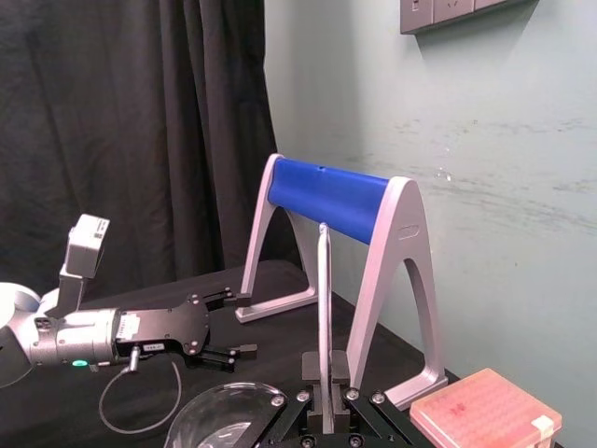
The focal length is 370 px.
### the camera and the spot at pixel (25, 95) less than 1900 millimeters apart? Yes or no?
yes

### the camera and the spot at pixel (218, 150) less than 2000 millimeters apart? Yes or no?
yes

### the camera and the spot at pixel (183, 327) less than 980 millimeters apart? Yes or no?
yes

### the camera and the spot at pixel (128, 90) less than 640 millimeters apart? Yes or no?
no

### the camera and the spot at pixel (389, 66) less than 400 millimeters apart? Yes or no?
no

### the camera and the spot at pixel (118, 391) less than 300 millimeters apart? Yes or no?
no

